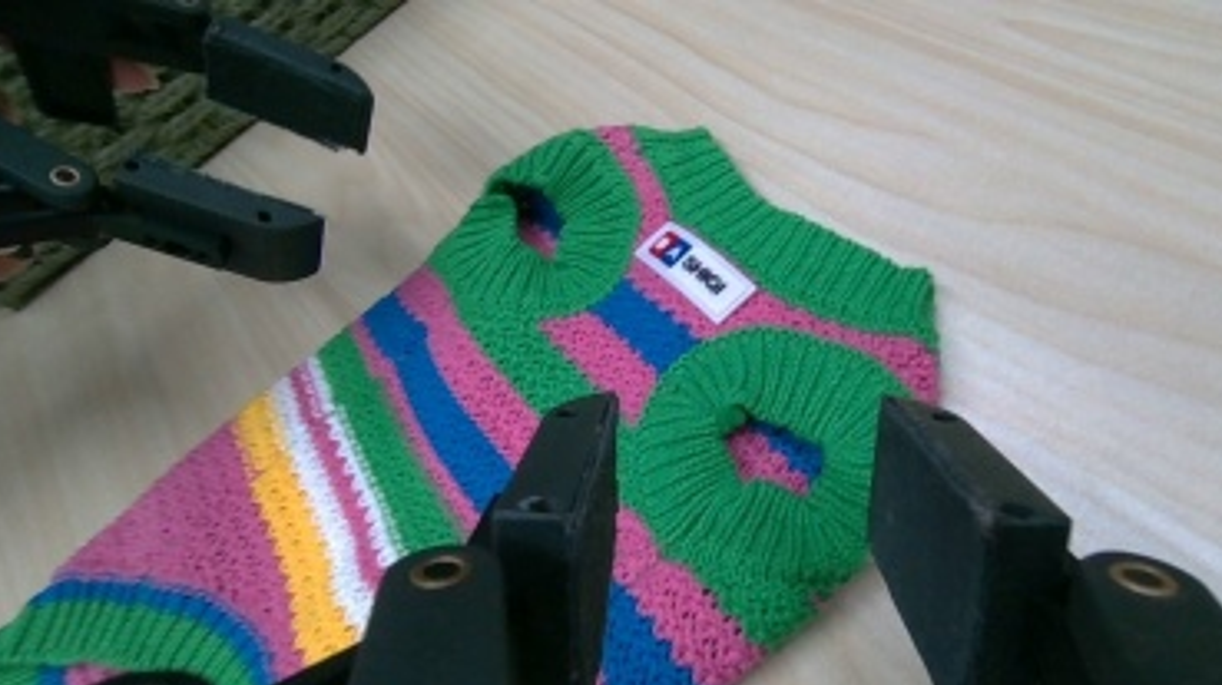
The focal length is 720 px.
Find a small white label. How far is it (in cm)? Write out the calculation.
Location: (697, 273)
Endpoints: (678, 290), (713, 251)
Apparent size = √((713 − 678)² + (290 − 251)²) = 52 px
Physical size ≈ 1.4 cm
Depth = focal length × physical size ÷ apparent size = 720 × 1.4 ÷ 52 = 19.4 cm
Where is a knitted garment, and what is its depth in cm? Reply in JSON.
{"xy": [544, 312], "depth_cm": 19.8}
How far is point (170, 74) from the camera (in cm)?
29.2
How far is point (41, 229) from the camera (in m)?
0.15
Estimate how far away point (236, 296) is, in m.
0.27
